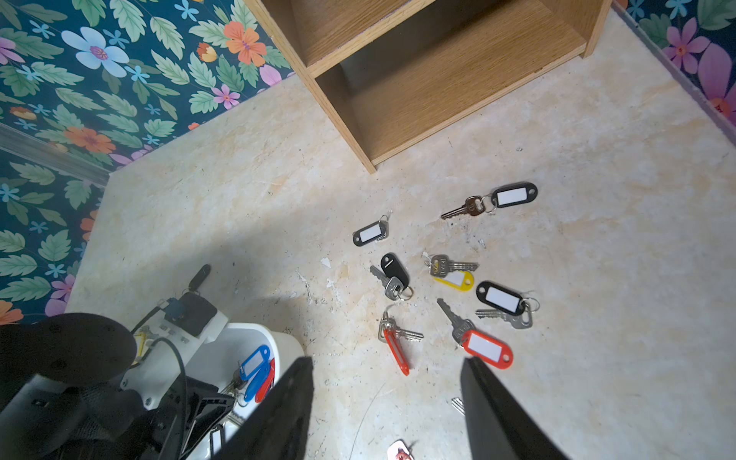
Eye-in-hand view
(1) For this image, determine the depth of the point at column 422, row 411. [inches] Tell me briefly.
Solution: Somewhere near 10.3 inches.
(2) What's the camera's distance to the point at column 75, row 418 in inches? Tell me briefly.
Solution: Its depth is about 6.0 inches.
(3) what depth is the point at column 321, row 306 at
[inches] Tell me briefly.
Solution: It's 13.5 inches away.
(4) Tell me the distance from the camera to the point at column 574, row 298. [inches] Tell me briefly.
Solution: Somewhere near 9.8 inches.
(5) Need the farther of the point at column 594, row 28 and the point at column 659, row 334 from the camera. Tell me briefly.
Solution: The point at column 594, row 28 sits farther back.
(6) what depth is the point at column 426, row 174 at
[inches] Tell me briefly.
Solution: Approximately 13.9 inches.
